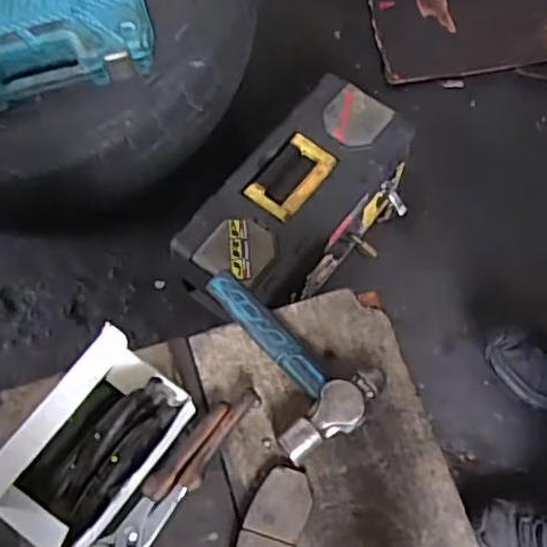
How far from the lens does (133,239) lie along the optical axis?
102.5cm

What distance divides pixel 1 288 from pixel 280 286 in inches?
18.13

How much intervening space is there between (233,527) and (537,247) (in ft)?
2.349

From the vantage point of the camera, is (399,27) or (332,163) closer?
(332,163)

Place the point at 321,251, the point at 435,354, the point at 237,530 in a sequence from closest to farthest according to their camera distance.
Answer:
the point at 237,530 → the point at 321,251 → the point at 435,354

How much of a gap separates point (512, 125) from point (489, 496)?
617 millimetres

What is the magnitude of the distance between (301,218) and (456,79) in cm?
47.6

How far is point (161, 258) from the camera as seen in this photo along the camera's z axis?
3.378 feet

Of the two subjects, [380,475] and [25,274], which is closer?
[380,475]

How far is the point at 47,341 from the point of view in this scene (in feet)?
3.275

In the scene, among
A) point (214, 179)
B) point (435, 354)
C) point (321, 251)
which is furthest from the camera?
point (214, 179)

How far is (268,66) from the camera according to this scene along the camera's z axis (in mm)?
1169

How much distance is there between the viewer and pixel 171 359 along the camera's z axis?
0.677 meters

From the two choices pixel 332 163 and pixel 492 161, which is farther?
pixel 492 161

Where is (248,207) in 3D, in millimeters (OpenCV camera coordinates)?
(-31, -85, 878)

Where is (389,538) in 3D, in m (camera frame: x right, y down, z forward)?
(0.107, 0.245, 0.619)

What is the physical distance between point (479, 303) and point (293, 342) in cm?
48.3

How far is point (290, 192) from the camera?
0.915 m

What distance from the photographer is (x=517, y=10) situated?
1.219m

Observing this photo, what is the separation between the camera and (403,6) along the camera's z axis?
1.231 metres

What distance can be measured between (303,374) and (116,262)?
47.0cm

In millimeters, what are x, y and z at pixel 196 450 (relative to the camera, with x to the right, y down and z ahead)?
(-70, 162, 619)

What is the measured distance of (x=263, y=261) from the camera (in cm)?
85.1
